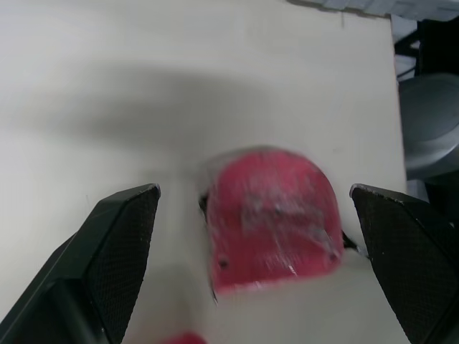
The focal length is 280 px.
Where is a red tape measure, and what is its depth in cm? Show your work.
Position in the image: (272, 216)
Opposite edges: (257, 151), (281, 280)
Apparent span = sqrt((281 - 257)^2 + (280 - 151)^2) = 131 px
Real span: about 5.0 cm
Distance = focal length * real span / apparent span = 280 * 5.0 / 131 = 10.7 cm
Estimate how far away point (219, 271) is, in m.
0.097
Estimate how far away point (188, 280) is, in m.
0.110
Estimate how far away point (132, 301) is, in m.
0.076
